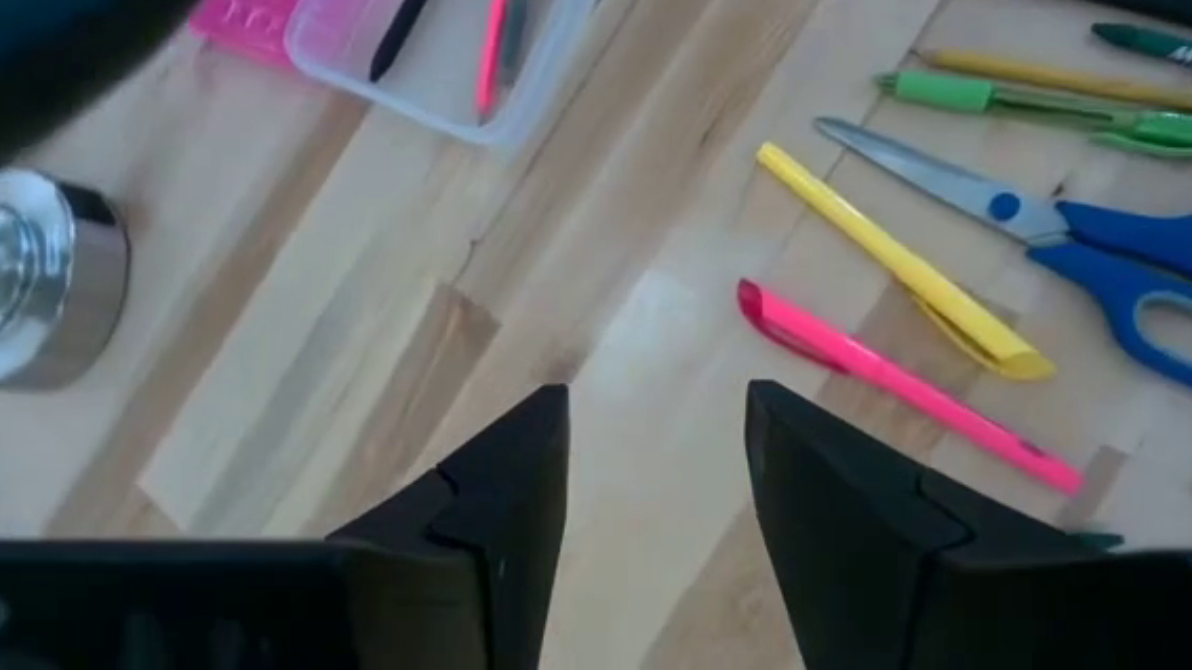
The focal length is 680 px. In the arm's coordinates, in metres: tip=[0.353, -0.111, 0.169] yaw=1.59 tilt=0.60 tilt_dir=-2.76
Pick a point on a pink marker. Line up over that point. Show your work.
Pink marker: at (778, 319)
Where the gripper would land: (729, 433)
Offset right in the image ≈ 0.022 m
Offset up in the image ≈ 0.045 m
Image right, in the arm's axes = (cos(yaw), sin(yaw)) = (cos(1.59), sin(1.59)) = (-0.019, 1.000)
Image up, in the arm's axes = (-sin(yaw), cos(yaw)) = (-1.000, -0.019)
Move = offset right × image right + offset up × image up = 0.022 × (-0.019, 1.000) + 0.045 × (-1.000, -0.019) = (-0.045, 0.021) m
Target = tip + move = (0.353, -0.111) + (-0.045, 0.021) = (0.308, -0.090) m
Distance to move = √((-0.045)² + 0.021²) = 0.050 m
Lined up before the move (within 0.02 m)? 0.050 ≥ 0.02, so no
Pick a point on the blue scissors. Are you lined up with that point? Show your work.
Blue scissors: at (1106, 247)
Where the gripper would land: (729, 433)
Offset right in the image ≈ 0.139 m
Offset up in the image ≈ 0.065 m
Image right, in the arm's axes = (cos(yaw), sin(yaw)) = (cos(1.59), sin(1.59)) = (-0.019, 1.000)
Image up, in the arm's axes = (-sin(yaw), cos(yaw)) = (-1.000, -0.019)
Move = offset right × image right + offset up × image up = 0.139 × (-0.019, 1.000) + 0.065 × (-1.000, -0.019) = (-0.068, 0.138) m
Target = tip + move = (0.353, -0.111) + (-0.068, 0.138) = (0.285, 0.027) m
Distance to move = √((-0.068)² + 0.138²) = 0.154 m
Lined up (within 0.02 m)? 0.154 ≥ 0.02, so no
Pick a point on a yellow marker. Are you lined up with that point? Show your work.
Yellow marker: at (988, 342)
Where the gripper would land: (729, 433)
Offset right in the image ≈ 0.097 m
Offset up in the image ≈ 0.032 m
Image right, in the arm's axes = (cos(yaw), sin(yaw)) = (cos(1.59), sin(1.59)) = (-0.019, 1.000)
Image up, in the arm's axes = (-sin(yaw), cos(yaw)) = (-1.000, -0.019)
Move = offset right × image right + offset up × image up = 0.097 × (-0.019, 1.000) + 0.032 × (-1.000, -0.019) = (-0.034, 0.096) m
Target = tip + move = (0.353, -0.111) + (-0.034, 0.096) = (0.319, -0.015) m
Distance to move = √((-0.034)² + 0.096²) = 0.102 m
Lined up (within 0.02 m)? 0.102 ≥ 0.02, so no
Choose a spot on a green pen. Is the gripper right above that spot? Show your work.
Green pen: at (1163, 133)
Where the gripper would land: (729, 433)
Offset right in the image ≈ 0.161 m
Offset up in the image ≈ 0.105 m
Image right, in the arm's axes = (cos(yaw), sin(yaw)) = (cos(1.59), sin(1.59)) = (-0.019, 1.000)
Image up, in the arm's axes = (-sin(yaw), cos(yaw)) = (-1.000, -0.019)
Move = offset right × image right + offset up × image up = 0.161 × (-0.019, 1.000) + 0.105 × (-1.000, -0.019) = (-0.108, 0.159) m
Target = tip + move = (0.353, -0.111) + (-0.108, 0.159) = (0.245, 0.048) m
Distance to move = √((-0.108)² + 0.159²) = 0.192 m
Lined up (within 0.02 m)? 0.192 ≥ 0.02, so no
